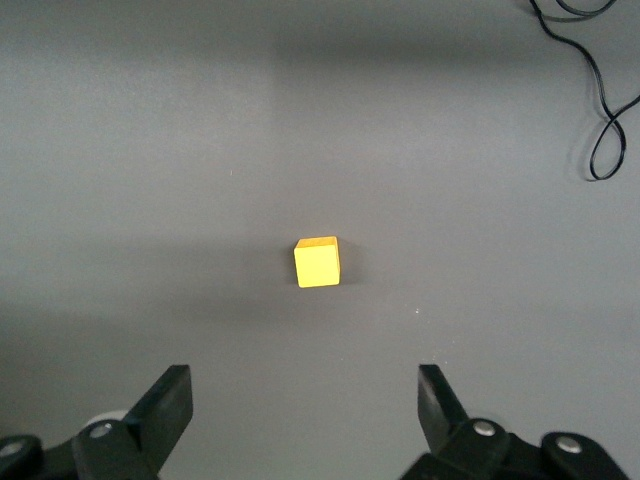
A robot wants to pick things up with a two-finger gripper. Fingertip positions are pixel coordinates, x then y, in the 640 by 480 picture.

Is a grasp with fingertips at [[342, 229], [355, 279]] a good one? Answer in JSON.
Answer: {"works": false, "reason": "slips"}

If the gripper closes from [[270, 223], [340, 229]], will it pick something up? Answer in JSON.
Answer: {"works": false, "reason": "slips"}

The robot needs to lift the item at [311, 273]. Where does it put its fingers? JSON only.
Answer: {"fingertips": [[291, 261], [346, 258]]}

